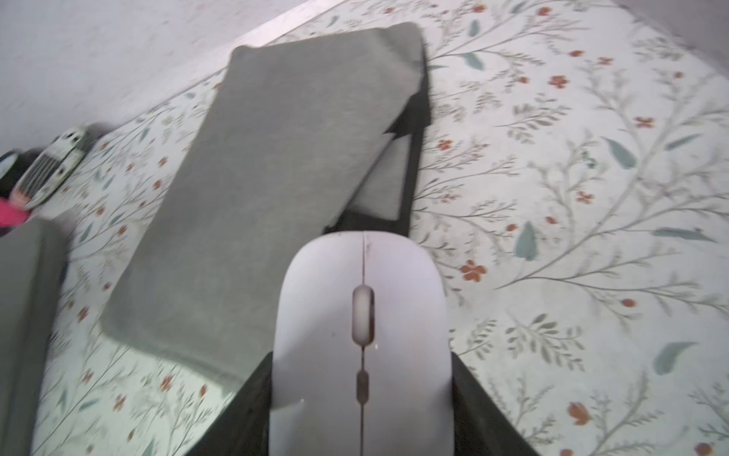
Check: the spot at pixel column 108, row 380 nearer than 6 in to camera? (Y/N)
N
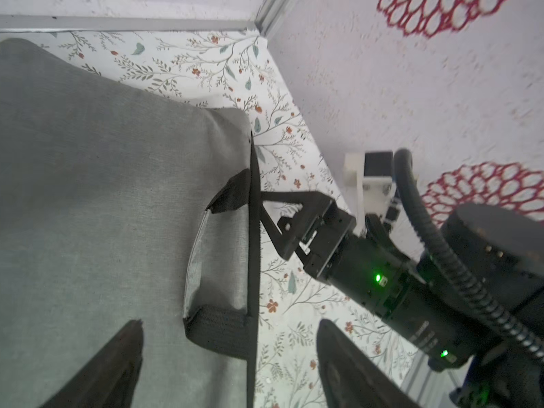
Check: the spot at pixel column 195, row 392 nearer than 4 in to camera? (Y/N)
N
